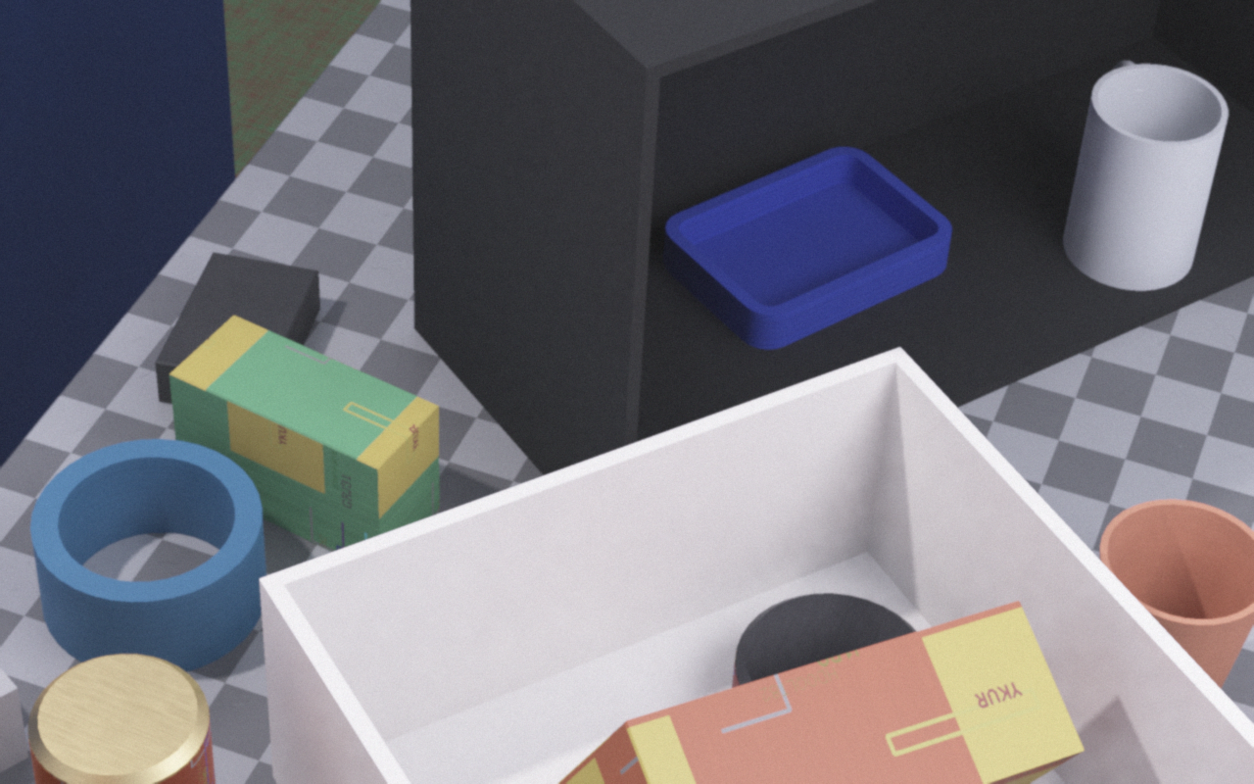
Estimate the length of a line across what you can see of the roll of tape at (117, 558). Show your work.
Actual size: about 9.6 cm
Edges: (35, 564), (263, 549)
Size in pixels = sqrt((263 - 35)^2 + (564 - 549)^2) = 228 px
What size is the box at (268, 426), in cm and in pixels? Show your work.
Actual size: about 13.2 cm
Edges: (170, 383), (438, 502)
Size in pixels = sqrt((438 - 170)^2 + (502 - 383)^2) = 293 px
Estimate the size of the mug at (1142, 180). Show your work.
Actual size: about 11.3 cm
Edges: (1119, 287), (1168, 67)
Size in pixels = sqrt((1168 - 1119)^2 + (287 - 67)^2) = 225 px
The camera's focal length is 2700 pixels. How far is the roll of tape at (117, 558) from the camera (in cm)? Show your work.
Depth = focal length * actual size / size in pixels = 2700 * 9.6 / 228 = 113.7 cm
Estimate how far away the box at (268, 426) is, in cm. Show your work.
Depth = focal length * actual size / size in pixels = 2700 * 13.2 / 293 = 121.6 cm
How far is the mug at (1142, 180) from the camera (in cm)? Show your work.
Depth = focal length * actual size / size in pixels = 2700 * 11.3 / 225 = 135.6 cm
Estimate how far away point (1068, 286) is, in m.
1.378
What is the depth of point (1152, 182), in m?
1.332
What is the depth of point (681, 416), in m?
1.295
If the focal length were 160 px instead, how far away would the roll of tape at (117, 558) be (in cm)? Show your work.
Depth = focal length * actual size / size in pixels = 160 * 9.6 / 228 = 6.7 cm
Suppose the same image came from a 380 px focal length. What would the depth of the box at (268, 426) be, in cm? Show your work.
Depth = focal length * actual size / size in pixels = 380 * 13.2 / 293 = 17.1 cm
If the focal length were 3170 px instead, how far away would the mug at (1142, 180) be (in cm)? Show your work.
Depth = focal length * actual size / size in pixels = 3170 * 11.3 / 225 = 159.2 cm
